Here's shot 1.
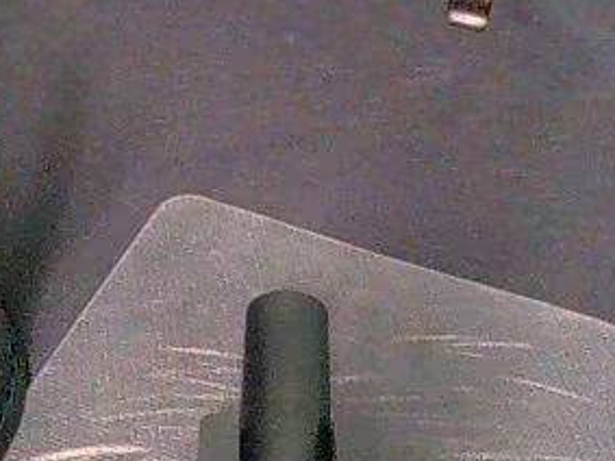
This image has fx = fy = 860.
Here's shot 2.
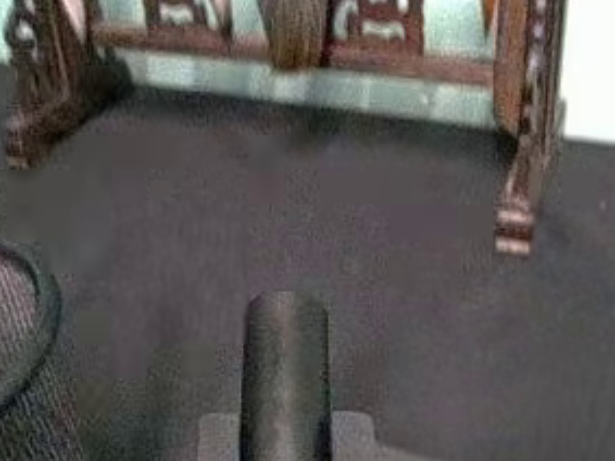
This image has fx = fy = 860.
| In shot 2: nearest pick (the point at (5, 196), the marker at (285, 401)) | the marker at (285, 401) |
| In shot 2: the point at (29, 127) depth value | 0.430 m |
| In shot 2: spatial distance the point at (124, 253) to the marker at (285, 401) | 0.223 m |
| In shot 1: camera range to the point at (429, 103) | 0.271 m |
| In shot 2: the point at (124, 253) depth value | 0.366 m |
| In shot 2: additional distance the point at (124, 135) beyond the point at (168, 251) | 0.091 m |
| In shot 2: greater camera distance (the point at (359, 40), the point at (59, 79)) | the point at (59, 79) |
